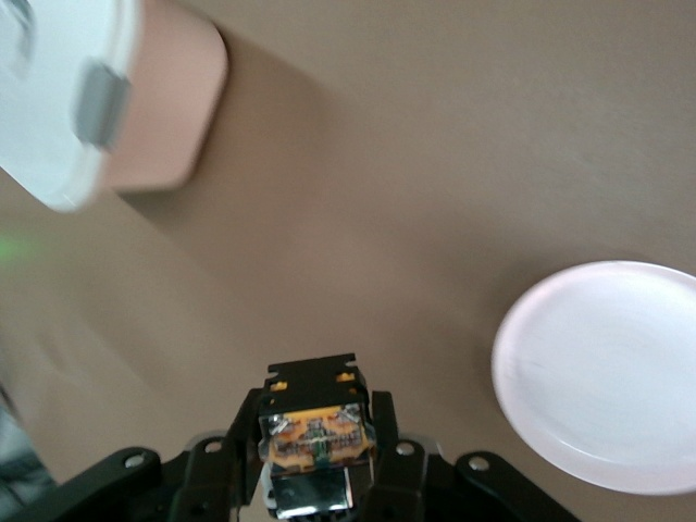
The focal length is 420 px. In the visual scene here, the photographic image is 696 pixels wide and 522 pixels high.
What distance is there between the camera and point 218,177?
19.28 inches

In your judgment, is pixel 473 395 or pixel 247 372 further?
pixel 247 372

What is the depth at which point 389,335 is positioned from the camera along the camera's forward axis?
1.381 feet

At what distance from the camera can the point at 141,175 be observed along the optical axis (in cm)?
41.6

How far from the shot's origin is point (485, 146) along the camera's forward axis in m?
0.359

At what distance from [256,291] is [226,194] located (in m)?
0.118

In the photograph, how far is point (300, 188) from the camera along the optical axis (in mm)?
444

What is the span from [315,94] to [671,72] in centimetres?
29.4

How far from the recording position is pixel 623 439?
336 mm

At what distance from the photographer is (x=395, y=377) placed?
0.424 m

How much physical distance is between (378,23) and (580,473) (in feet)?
1.409

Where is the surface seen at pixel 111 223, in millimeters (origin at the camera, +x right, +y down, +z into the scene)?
(-333, -55, 582)

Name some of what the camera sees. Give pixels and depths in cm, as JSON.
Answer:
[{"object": "orange switch", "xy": [317, 434], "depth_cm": 13.1}, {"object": "plate", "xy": [604, 375], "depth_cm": 33.8}]

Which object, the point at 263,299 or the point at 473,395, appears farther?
the point at 263,299

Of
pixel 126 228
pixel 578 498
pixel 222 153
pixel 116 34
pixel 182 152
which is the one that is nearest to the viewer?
pixel 116 34

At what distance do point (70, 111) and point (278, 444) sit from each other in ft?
1.170

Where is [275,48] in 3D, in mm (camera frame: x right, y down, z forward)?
(-78, -223, 435)

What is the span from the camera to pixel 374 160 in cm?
40.5
